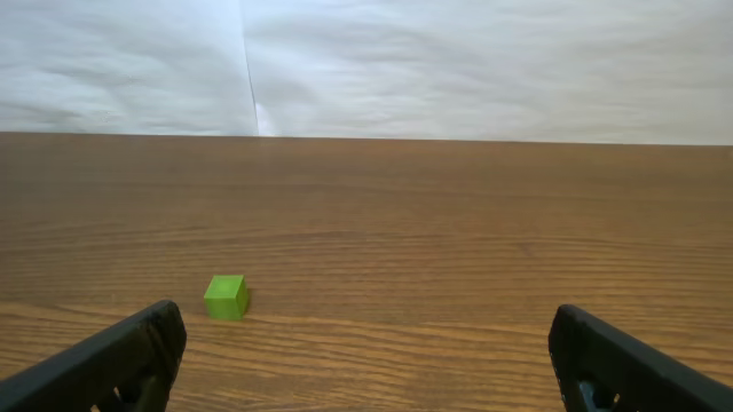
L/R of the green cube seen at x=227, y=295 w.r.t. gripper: Left
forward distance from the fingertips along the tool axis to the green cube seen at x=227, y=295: 16.2 centimetres
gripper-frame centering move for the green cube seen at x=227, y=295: Left: 11.6 centimetres; down: 13.4 centimetres
